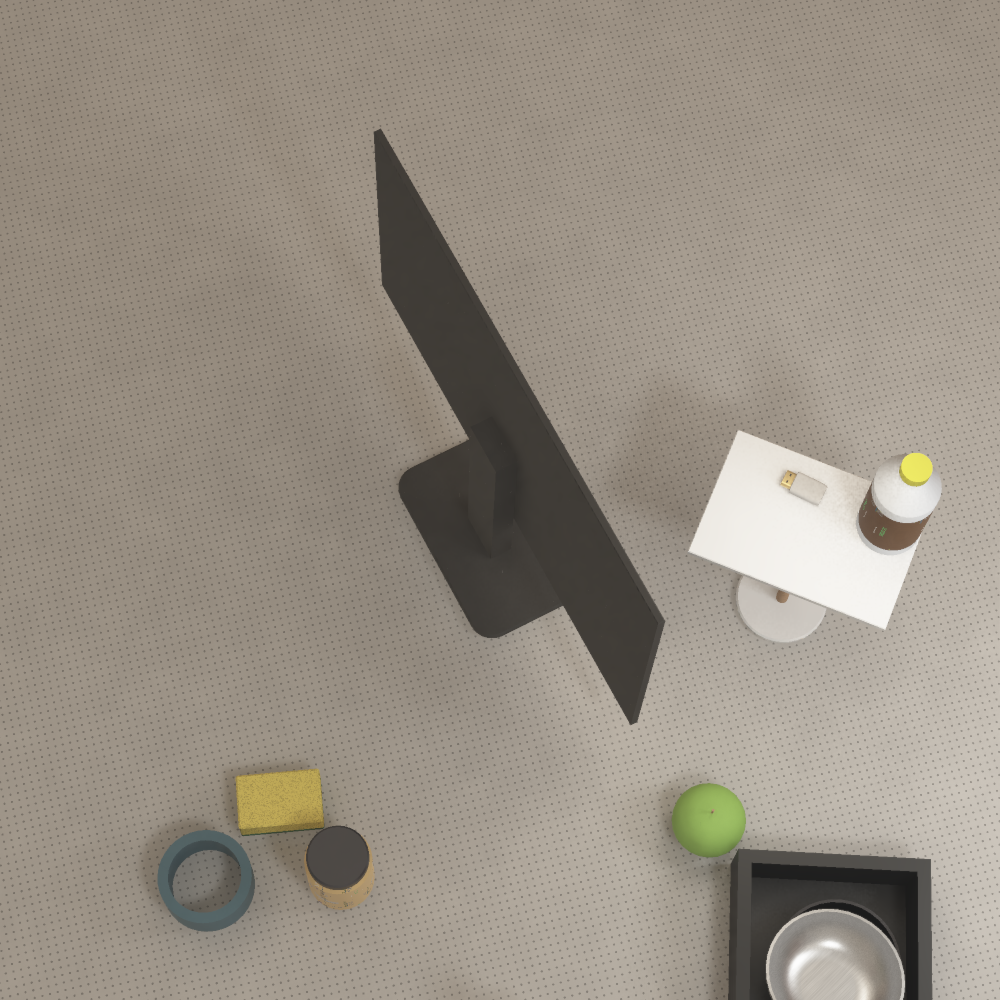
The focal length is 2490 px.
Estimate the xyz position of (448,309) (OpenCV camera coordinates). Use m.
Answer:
(-0.051, -0.190, 2.492)

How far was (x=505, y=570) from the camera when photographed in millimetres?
2753

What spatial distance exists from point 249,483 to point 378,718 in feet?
1.014

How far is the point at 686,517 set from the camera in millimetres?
2790

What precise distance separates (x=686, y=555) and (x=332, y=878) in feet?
1.814

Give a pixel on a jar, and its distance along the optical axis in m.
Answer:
(339, 867), 2.534 m

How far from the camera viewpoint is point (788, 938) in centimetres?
258.4

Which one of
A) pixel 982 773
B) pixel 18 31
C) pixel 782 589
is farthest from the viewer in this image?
pixel 18 31

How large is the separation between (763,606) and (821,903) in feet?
1.112

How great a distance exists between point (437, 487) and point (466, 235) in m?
0.319

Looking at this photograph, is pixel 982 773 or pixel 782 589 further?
pixel 982 773

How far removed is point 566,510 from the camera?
240.8 centimetres

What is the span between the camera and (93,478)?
2.791 metres

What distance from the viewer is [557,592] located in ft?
8.650

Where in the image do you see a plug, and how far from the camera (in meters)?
[804,487], 2.538 meters

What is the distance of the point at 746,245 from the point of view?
9.541ft

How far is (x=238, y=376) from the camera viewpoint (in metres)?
2.837

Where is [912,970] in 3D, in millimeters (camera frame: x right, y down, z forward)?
(427, 487, 2580)

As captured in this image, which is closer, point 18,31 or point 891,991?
point 891,991
